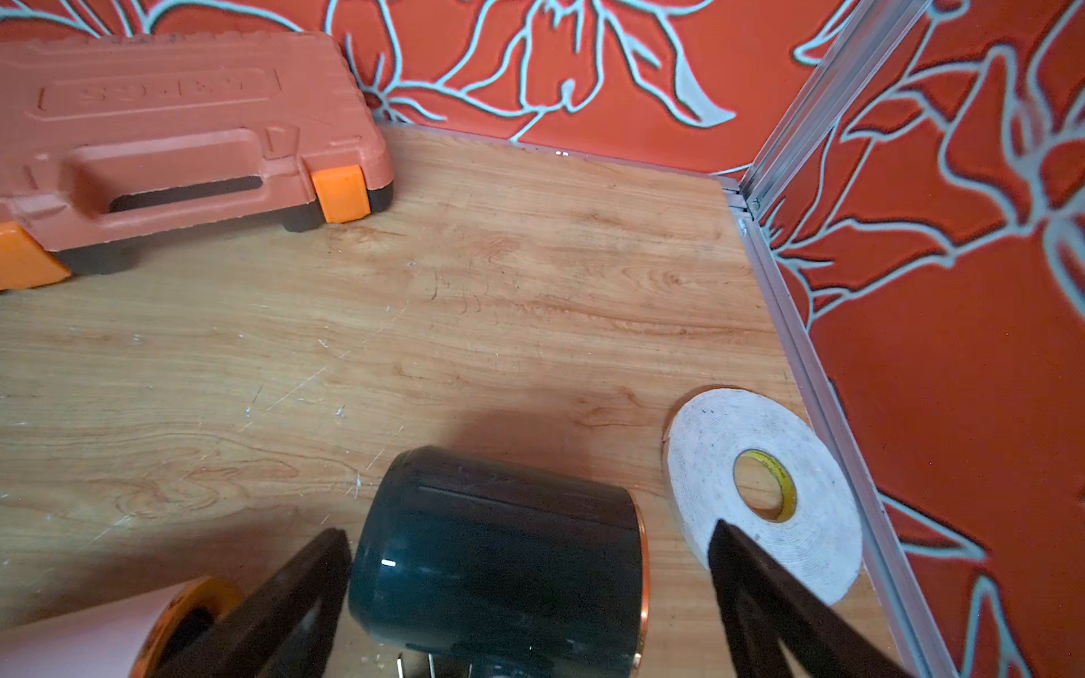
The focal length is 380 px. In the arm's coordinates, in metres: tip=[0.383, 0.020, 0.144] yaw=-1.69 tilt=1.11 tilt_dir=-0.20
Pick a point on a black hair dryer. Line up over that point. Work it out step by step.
Black hair dryer: pixel (498, 556)
Going straight down, the gripper lands at: (508, 573)
Gap right in the image ≈ -0.004 m
Gap up in the image ≈ 0.005 m
Image right, in the arm's axes = (cos(yaw), sin(yaw)) = (cos(-1.69), sin(-1.69)) = (-0.119, -0.993)
Image up, in the arm's axes = (-sin(yaw), cos(yaw)) = (0.993, -0.119)
Move = gap right × image right + gap up × image up = -0.004 × (-0.119, -0.993) + 0.005 × (0.993, -0.119) = (0.005, 0.003) m
Target = tip + move = (0.383, 0.020) + (0.005, 0.003) = (0.388, 0.023) m
Length of the move = √(0.005² + 0.003²) = 0.006 m
Already lined up (within 0.02 m)? 0.006 < 0.02, so yes
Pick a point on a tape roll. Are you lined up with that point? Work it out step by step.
Tape roll: pixel (756, 487)
Going straight down, the gripper lands at: (508, 573)
Gap right in the image ≈ 0.170 m
Gap up in the image ≈ 0.056 m
Image right, in the arm's axes = (cos(yaw), sin(yaw)) = (cos(-1.69), sin(-1.69)) = (-0.119, -0.993)
Image up, in the arm's axes = (-sin(yaw), cos(yaw)) = (0.993, -0.119)
Move = gap right × image right + gap up × image up = 0.170 × (-0.119, -0.993) + 0.056 × (0.993, -0.119) = (0.035, -0.175) m
Target = tip + move = (0.383, 0.020) + (0.035, -0.175) = (0.418, -0.155) m
Length of the move = √(0.035² + (-0.175)²) = 0.178 m
Lined up (within 0.02 m)? 0.178 ≥ 0.02, so no
